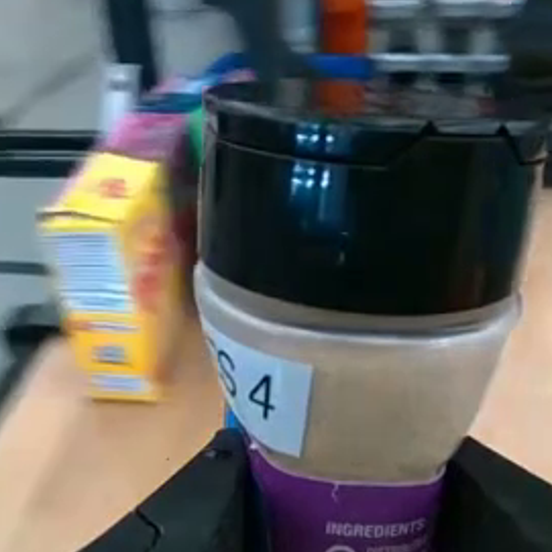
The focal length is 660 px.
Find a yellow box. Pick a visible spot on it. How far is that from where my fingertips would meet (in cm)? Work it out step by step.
Where the fingertips would meet: pixel (333, 452), depth ≈ 10.9 cm
Yellow box: pixel (106, 225), depth ≈ 31.8 cm
Ahead = object depth - fingertip depth = 31.8 - 10.9 = 20.9 cm
Right of the fingertips ≈ -8.9 cm
Down from the fingertips ≈ -7.4 cm
Straight-line distance = √(ahead² + right² + down²) = √(20.9² + (-8.9)² + (-7.4)²) = 23.9 cm
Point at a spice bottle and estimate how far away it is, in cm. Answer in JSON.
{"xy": [363, 204], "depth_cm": 6.8}
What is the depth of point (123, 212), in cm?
32.5
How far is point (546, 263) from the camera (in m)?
0.485
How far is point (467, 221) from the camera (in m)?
0.070
